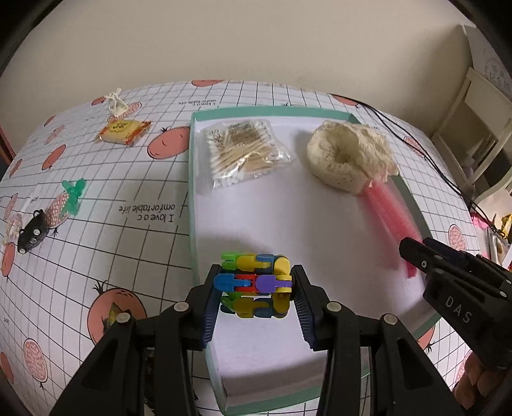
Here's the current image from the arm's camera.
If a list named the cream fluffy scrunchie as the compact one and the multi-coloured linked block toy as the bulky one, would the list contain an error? Yes.
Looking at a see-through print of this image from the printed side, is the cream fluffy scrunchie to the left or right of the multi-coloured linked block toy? Right.
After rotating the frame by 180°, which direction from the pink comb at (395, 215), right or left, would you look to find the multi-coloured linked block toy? Right.
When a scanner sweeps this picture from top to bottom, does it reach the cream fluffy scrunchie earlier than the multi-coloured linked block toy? Yes.
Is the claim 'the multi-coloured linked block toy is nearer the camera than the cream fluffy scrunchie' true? Yes.
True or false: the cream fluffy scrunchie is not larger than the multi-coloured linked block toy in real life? False.
